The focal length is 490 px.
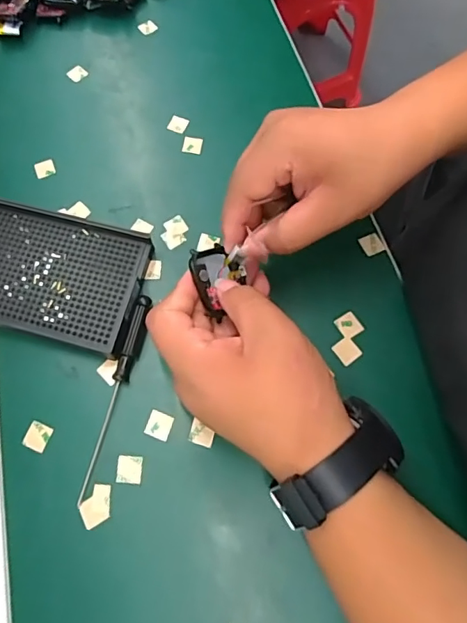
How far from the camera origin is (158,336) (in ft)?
0.941

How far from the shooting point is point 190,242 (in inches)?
14.79

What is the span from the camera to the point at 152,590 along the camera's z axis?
32.0cm

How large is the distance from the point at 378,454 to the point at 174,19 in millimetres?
411

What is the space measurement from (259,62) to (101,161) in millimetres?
176

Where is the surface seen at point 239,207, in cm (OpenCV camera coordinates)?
(0.3, -6.4, 29.2)

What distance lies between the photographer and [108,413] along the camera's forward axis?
341 millimetres

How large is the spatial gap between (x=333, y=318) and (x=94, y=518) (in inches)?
8.00

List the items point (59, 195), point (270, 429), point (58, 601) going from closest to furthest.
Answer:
point (270, 429)
point (58, 601)
point (59, 195)

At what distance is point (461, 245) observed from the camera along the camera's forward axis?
0.321m

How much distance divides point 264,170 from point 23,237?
19.5cm

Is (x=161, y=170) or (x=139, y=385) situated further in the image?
(x=161, y=170)

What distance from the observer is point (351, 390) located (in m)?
0.353

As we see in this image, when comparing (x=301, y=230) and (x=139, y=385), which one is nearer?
(x=301, y=230)

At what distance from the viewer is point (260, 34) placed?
434 mm

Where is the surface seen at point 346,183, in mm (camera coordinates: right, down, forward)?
(65, -75, 281)

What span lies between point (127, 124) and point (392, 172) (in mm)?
236

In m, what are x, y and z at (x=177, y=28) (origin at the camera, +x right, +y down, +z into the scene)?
(-0.054, -0.277, 0.436)

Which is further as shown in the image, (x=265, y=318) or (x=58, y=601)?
(x=58, y=601)

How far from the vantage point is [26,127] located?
1.320 feet

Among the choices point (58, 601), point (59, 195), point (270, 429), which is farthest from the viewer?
point (59, 195)

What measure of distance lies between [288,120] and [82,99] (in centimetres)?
22.9

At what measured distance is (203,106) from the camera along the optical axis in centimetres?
41.1
